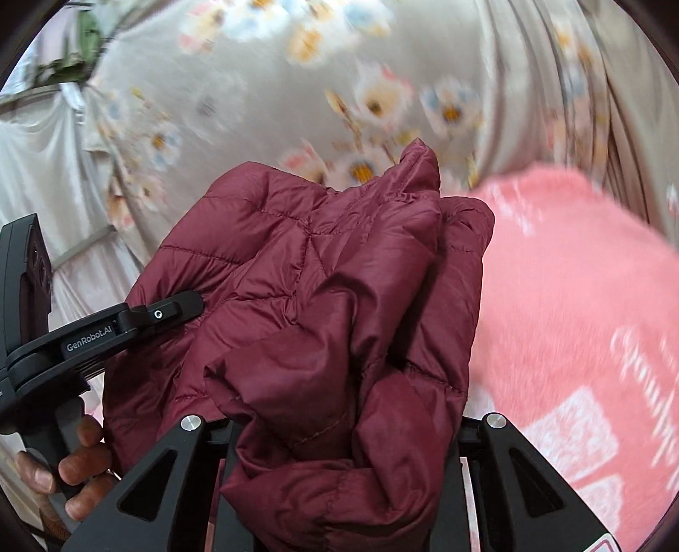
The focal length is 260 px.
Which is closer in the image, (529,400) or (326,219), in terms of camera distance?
(326,219)

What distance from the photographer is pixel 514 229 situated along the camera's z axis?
1.555 ft

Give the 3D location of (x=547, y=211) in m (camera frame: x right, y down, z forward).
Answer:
(0.486, -0.155, 0.468)

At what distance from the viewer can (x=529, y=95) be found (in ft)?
1.488

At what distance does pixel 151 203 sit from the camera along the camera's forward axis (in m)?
0.775

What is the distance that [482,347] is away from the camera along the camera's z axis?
29.2cm

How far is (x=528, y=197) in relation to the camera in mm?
552

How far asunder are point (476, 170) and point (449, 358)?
742mm

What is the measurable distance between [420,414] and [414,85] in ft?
2.407

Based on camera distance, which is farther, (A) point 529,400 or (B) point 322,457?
(A) point 529,400

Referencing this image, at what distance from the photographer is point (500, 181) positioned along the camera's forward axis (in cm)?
61.9

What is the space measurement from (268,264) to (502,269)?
409 mm

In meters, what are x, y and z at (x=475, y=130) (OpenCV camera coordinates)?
(0.373, -0.406, 0.585)

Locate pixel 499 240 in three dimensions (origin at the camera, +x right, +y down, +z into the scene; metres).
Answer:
(0.322, -0.073, 0.467)

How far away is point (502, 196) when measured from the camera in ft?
1.968

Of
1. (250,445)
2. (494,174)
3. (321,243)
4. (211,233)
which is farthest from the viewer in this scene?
(494,174)

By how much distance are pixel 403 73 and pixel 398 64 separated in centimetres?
2.9

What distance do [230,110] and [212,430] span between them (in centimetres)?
75.6

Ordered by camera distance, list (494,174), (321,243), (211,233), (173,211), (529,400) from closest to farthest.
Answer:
(321,243)
(211,233)
(529,400)
(494,174)
(173,211)

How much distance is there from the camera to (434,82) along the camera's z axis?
1.719 feet

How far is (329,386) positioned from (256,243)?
116mm

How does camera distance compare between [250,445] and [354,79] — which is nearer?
[250,445]

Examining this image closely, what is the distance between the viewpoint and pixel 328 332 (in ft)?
0.250
